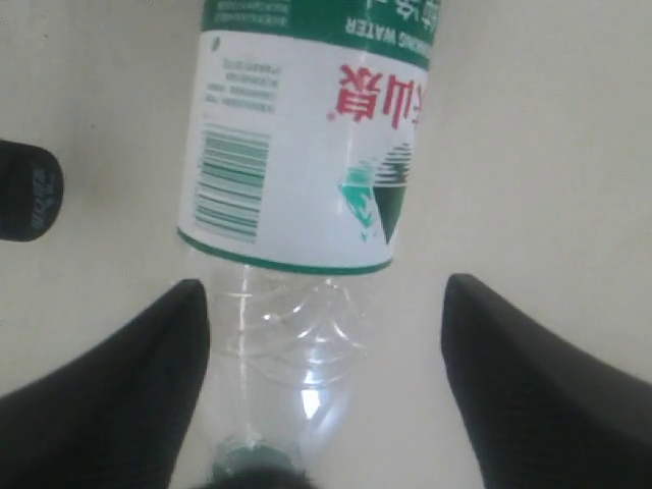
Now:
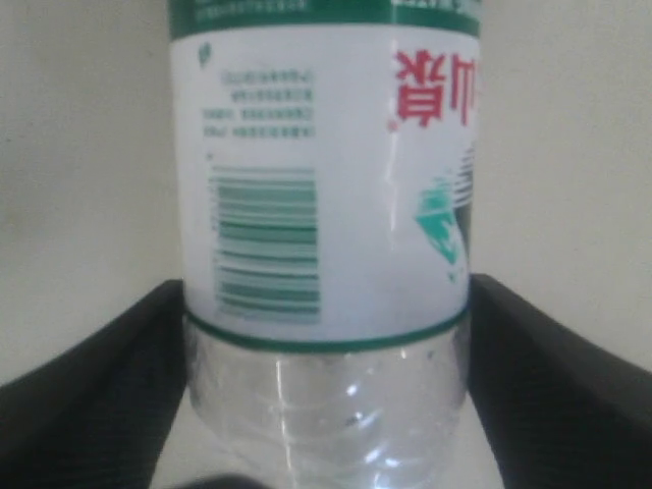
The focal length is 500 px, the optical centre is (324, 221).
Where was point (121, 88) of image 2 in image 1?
[181, 93]
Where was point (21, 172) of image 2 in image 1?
[101, 161]
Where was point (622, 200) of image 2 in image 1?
[591, 180]
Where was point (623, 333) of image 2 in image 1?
[596, 294]
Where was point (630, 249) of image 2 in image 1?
[599, 221]
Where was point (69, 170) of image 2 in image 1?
[139, 159]
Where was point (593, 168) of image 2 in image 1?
[565, 154]
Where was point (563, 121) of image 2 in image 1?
[539, 115]
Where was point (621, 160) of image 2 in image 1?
[589, 147]
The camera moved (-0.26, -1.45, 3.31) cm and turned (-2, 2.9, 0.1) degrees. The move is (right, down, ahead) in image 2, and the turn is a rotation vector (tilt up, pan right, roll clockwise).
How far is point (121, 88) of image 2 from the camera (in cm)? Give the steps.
Same point in image 1: (181, 93)
Lens distortion: small
Corrected for the turn = (181, 93) rotated by (2, -2.9, -0.1) degrees = (151, 72)
Shift in x = 151 - 121 = 30 px
Pixels from centre = 151 - 324 = -173 px
Depth = (focal length × move right - pixels from centre × move ahead) / shift = (500 × (-0.26) - (-173) × 3.31) / 30 = (-130 - (-572.63)) / 30 = 442.63 / 30 = 14.8 cm
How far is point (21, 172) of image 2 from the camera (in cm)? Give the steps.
Same point in image 1: (101, 161)
Lens distortion: small
Corrected for the turn = (101, 161) rotated by (2, -2.9, -0.1) degrees = (69, 142)
Shift in x = 69 - 21 = 48 px
Pixels from centre = 69 - 324 = -255 px
Depth = (focal length × move right - pixels from centre × move ahead) / shift = (500 × (-0.26) - (-255) × 3.31) / 48 = (-130 - (-844.05)) / 48 = 714.05 / 48 = 14.9 cm
